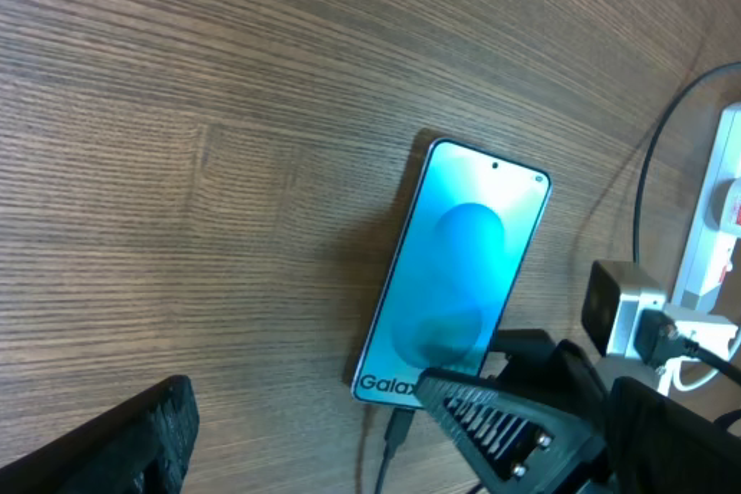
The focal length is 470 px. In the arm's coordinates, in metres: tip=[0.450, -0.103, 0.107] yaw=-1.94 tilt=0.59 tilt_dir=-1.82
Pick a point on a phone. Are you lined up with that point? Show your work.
Phone: at (481, 194)
Going straight down, the gripper lands at: (240, 225)
Error right in the image ≈ 0.114 m
Error up in the image ≈ -0.002 m
Image right, in the arm's axes = (cos(yaw), sin(yaw)) = (cos(-1.94), sin(-1.94)) = (-0.361, -0.933)
Image up, in the arm's axes = (-sin(yaw), cos(yaw)) = (0.933, -0.361)
Move = error right × image right + error up × image up = 0.114 × (-0.361, -0.933) + (-0.002) × (0.933, -0.361) = (-0.043, -0.106) m
New position = tip + move = (0.450, -0.103) + (-0.043, -0.106) = (0.407, -0.209) m
Length of the move = √((-0.043)² + (-0.106)²) = 0.114 m
Lined up (within 0.02 m)? 0.114 ≥ 0.02, so no
